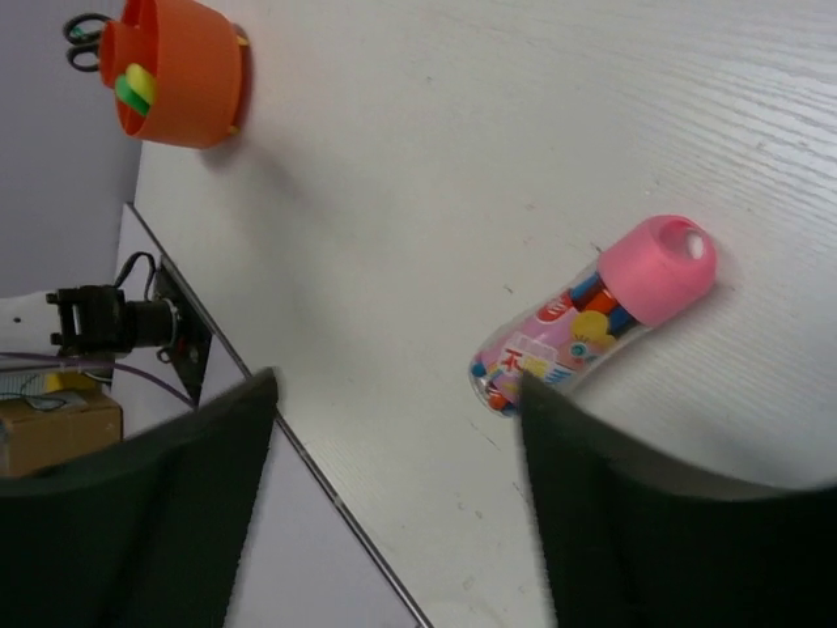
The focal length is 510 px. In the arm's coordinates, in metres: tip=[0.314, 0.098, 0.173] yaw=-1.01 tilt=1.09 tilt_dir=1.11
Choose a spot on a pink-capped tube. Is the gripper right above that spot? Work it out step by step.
Pink-capped tube: at (658, 268)
Where the gripper would land: (603, 351)
Error right in the picture ≈ 0.028 m
Error up in the picture ≈ 0.038 m
Picture right, in the arm's axes = (cos(yaw), sin(yaw)) = (cos(-1.01), sin(-1.01)) = (0.532, -0.847)
Picture up, in the arm's axes = (-sin(yaw), cos(yaw)) = (0.847, 0.532)
Move = error right × picture right + error up × picture up = 0.028 × (0.532, -0.847) + 0.038 × (0.847, 0.532) = (0.047, -0.003) m
Goal = tip + move = (0.314, 0.098) + (0.047, -0.003) = (0.361, 0.095) m
Distance to move = √(0.047² + (-0.003)²) = 0.047 m
Lined up (within 0.02 m)? 0.047 ≥ 0.02, so no
